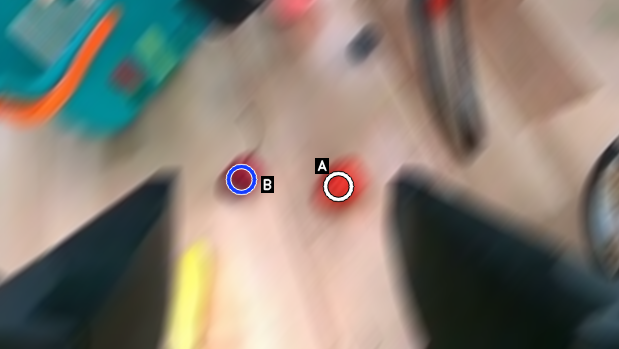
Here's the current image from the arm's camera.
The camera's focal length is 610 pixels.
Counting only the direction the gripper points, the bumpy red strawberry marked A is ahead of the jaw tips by 20 cm.
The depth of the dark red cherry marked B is 37 cm.
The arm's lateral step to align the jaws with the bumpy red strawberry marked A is 5 cm right.
